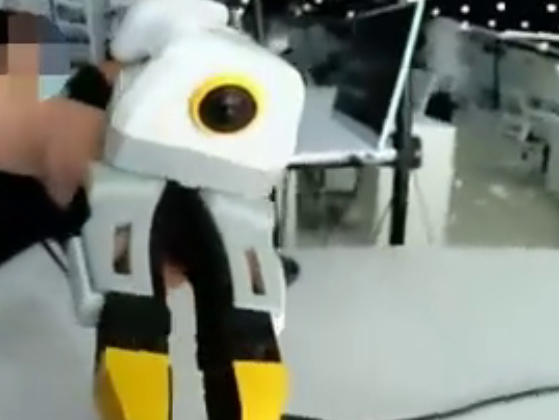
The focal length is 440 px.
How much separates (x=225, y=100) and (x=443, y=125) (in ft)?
6.55

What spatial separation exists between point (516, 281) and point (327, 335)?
0.35m

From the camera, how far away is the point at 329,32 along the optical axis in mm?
4737

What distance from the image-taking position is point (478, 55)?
15.708ft

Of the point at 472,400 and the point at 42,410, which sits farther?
the point at 472,400

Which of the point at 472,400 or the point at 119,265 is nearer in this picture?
the point at 119,265

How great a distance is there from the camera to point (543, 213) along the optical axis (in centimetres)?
312.3

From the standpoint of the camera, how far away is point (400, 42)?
614 millimetres

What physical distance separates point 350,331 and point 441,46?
205.32 inches

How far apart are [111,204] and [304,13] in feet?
16.59

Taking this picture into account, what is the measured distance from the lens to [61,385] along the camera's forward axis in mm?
305

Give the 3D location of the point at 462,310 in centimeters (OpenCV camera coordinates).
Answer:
(24.1, 11.6, 52.7)

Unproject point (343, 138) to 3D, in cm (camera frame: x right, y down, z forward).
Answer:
(10.8, -12.1, 72.5)

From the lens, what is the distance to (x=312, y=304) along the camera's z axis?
53.3cm

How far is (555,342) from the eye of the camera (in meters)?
0.47

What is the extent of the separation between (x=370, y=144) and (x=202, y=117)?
54.2 centimetres

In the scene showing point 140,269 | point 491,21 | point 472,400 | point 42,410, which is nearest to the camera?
point 140,269

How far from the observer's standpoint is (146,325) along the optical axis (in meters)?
0.14

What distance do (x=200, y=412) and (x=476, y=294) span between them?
1.355 ft

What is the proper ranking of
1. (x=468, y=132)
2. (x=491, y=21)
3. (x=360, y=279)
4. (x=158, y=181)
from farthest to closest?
(x=468, y=132) > (x=491, y=21) > (x=360, y=279) > (x=158, y=181)

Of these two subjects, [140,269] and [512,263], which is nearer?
[140,269]

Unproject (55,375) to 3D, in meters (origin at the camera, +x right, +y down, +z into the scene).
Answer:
(-0.181, 0.129, 0.304)

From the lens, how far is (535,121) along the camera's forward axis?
4.08 metres
